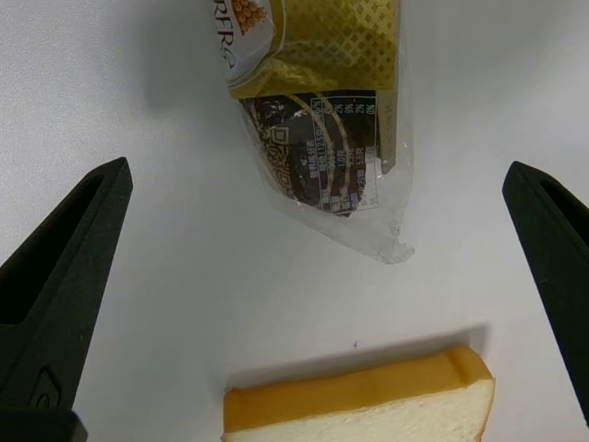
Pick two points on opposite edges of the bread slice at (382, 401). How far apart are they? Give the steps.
Real span: about 11.1 cm
Endpoints: (224, 400), (491, 403)
Span in pixels = sqrt((491 - 224)^2 + (403 - 400)^2) = 267 px
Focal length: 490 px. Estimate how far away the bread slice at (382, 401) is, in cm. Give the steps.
Distance from the camera = focal length * real span / span in pixels = 490 * 11.1 / 267 = 20.4 cm
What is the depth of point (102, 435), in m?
0.211
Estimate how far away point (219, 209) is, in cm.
16.4
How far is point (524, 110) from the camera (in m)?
0.164
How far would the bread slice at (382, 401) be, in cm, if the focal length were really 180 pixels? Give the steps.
Distance from the camera = focal length * real span / span in pixels = 180 * 11.1 / 267 = 7.5 cm
